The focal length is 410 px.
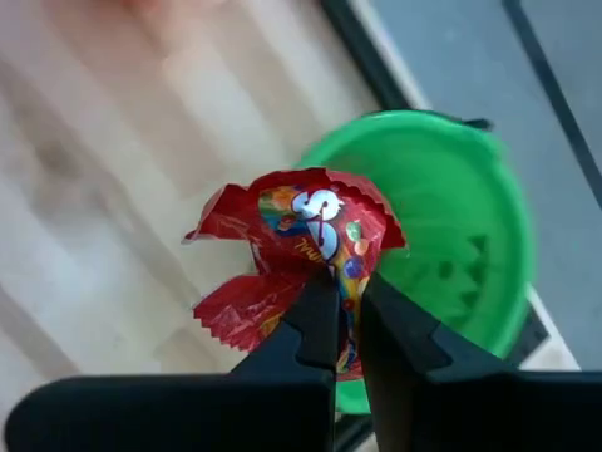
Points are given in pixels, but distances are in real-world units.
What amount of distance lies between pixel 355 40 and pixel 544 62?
1.427 meters

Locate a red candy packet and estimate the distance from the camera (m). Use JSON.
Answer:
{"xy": [295, 245], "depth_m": 0.110}

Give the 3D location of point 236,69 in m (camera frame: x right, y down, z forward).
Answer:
(-0.051, -0.124, 0.326)

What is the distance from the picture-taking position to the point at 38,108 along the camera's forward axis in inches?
11.48

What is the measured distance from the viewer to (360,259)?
10.3 centimetres

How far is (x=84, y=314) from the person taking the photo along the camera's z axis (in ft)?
0.996

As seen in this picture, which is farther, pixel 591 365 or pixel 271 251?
pixel 591 365

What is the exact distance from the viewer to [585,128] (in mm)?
1469

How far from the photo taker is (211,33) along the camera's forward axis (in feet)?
1.051

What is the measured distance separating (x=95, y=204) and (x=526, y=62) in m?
1.543

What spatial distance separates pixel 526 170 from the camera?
4.597ft

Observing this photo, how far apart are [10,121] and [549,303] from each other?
5.389 ft

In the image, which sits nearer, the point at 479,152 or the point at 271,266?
the point at 271,266

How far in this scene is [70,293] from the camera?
0.987 feet

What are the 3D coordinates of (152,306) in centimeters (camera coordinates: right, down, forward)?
(-11.2, 6.1, 31.6)

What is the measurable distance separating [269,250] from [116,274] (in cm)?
23.1

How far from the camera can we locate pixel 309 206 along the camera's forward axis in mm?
105

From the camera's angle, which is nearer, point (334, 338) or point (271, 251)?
point (334, 338)
